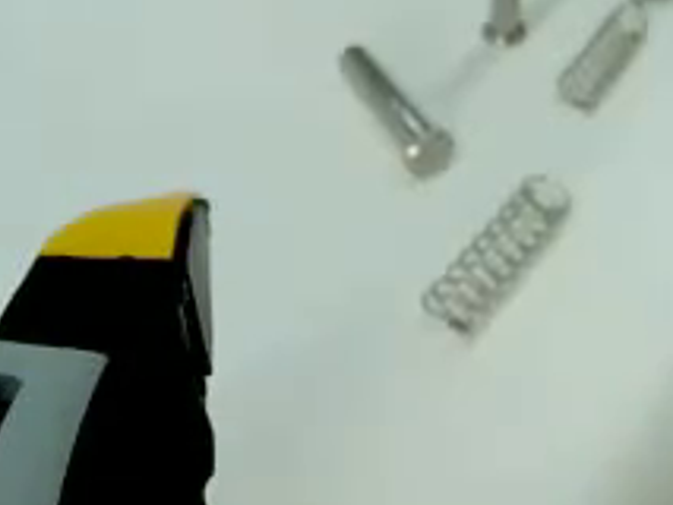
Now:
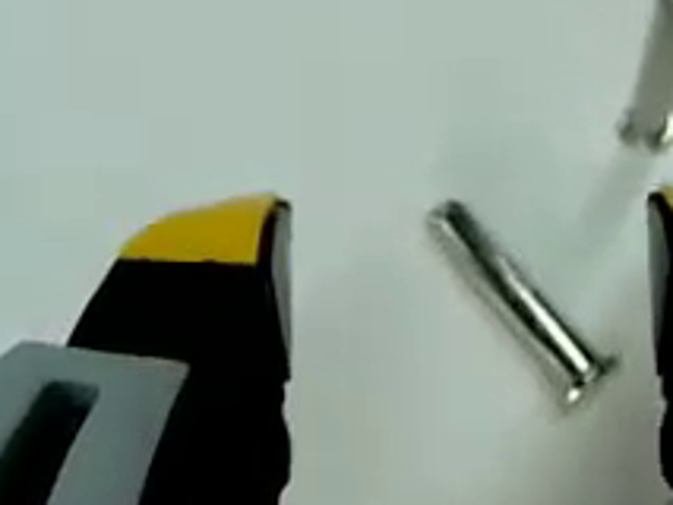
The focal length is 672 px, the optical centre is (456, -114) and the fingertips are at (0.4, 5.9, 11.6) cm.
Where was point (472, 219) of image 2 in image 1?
[369, 57]
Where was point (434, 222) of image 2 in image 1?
[344, 58]
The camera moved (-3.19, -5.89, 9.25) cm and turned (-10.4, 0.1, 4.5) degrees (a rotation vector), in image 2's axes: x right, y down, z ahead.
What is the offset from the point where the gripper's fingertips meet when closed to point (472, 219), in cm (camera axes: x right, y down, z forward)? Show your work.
In image 1: (369, 57)
Lens distortion: too large to triangulate
Estimated depth: about 14.8 cm
Right of the camera: about 0.4 cm
Down from the camera: about 8.1 cm
Offset = (right, down, depth) - fingertips = (0.4, 8.1, 14.8) - (0.4, 5.9, 11.6) = (0.0, 2.2, 3.2) cm
Between the fingers? no
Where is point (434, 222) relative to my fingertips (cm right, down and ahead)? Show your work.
In image 1: (344, 58)
Lens distortion: too large to triangulate
Estimated depth: about 15.1 cm
Right of the camera: about -0.5 cm
Down from the camera: about 8.3 cm
Offset = (right, down, depth) - fingertips = (-0.5, 8.3, 15.1) - (0.4, 5.9, 11.6) = (-0.9, 2.4, 3.5) cm
Between the fingers? no
